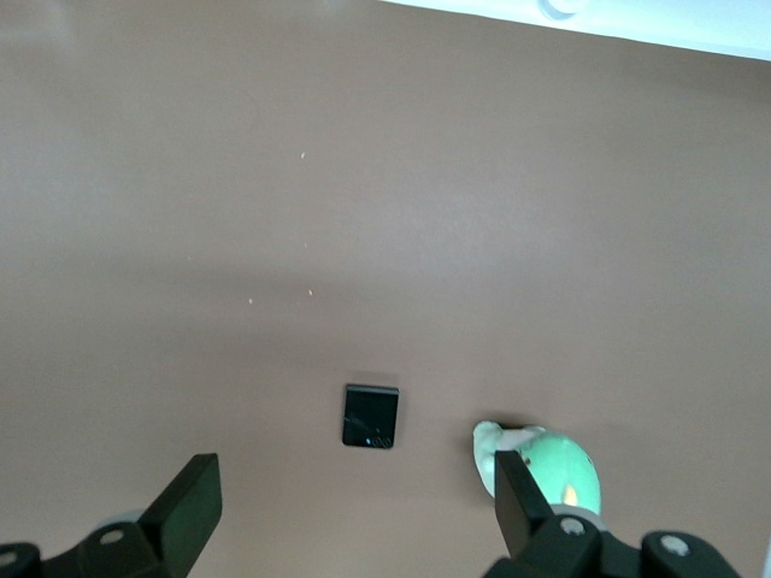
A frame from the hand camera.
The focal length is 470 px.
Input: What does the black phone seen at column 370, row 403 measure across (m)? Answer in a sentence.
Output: In reality, the black phone seen at column 370, row 403 is 0.070 metres wide.
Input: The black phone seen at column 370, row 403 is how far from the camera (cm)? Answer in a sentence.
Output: The black phone seen at column 370, row 403 appears at a camera distance of 63.2 centimetres.
